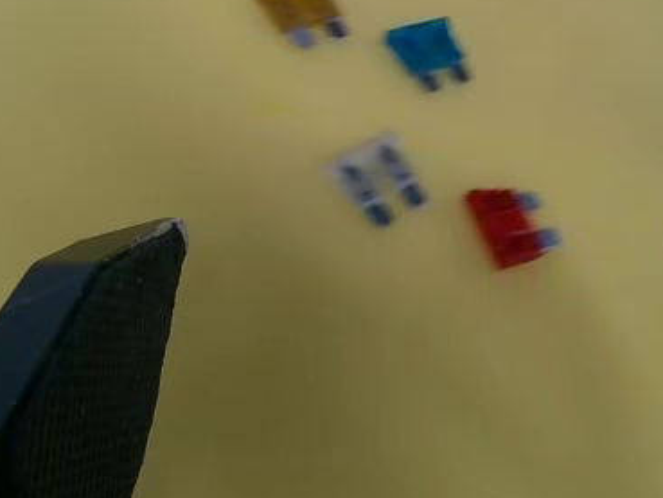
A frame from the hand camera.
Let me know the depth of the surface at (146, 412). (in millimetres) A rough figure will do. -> 90
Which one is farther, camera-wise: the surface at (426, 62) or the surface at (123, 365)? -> surface at (426, 62)
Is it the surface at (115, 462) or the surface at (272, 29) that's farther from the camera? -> surface at (272, 29)
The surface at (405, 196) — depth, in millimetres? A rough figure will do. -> 166
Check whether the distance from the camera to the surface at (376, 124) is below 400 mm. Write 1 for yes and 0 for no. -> 1
